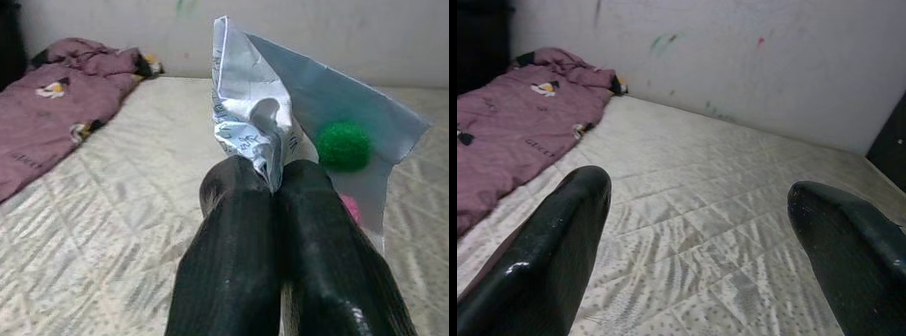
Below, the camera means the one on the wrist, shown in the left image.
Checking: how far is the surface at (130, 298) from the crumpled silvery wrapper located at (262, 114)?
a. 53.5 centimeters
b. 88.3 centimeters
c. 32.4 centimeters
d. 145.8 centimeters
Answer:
a
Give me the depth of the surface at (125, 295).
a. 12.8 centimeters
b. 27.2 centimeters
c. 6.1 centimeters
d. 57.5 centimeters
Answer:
d
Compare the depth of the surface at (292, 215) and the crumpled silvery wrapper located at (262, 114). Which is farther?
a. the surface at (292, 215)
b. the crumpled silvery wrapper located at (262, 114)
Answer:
b
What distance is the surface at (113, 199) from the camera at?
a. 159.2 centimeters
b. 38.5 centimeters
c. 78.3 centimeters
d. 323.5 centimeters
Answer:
c
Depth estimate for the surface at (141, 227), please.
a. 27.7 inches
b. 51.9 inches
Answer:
a
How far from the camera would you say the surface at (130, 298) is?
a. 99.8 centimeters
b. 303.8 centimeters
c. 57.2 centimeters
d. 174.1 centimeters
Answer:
c
